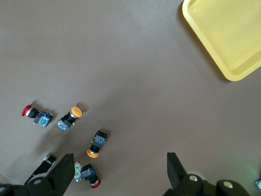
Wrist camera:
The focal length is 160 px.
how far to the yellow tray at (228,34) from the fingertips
Around 0.442 m.

